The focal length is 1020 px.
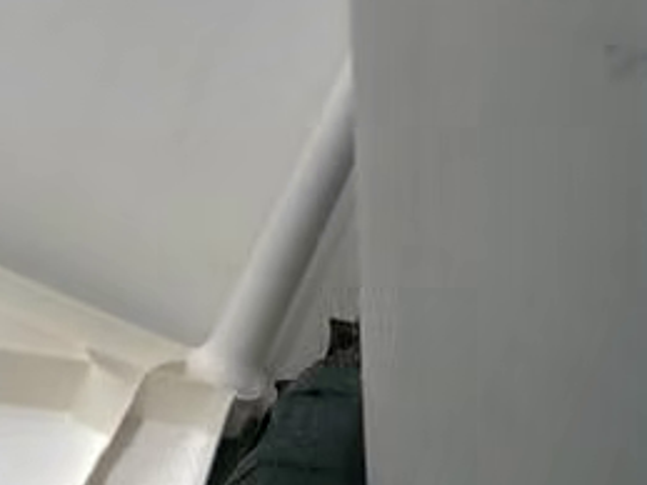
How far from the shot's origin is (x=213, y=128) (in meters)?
0.722

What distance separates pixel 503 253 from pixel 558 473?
0.53 inches

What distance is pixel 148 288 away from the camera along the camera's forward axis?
745 millimetres

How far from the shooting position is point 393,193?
0.063m

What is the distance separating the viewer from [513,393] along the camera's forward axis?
0.193 feet

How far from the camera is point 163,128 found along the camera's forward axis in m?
0.723

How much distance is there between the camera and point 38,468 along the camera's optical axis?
54.7 cm

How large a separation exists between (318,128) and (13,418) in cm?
26.3

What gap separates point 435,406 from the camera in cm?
6.2

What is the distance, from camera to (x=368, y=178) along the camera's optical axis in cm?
6.5

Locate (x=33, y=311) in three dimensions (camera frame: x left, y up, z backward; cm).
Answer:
(17.8, -4.3, -67.3)

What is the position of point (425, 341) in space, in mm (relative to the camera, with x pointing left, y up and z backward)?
(-6, -6, -62)

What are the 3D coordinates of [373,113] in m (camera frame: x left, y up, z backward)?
(-0.003, 0.008, -0.064)

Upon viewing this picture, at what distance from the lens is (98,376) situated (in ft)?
2.030

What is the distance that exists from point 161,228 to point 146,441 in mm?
178
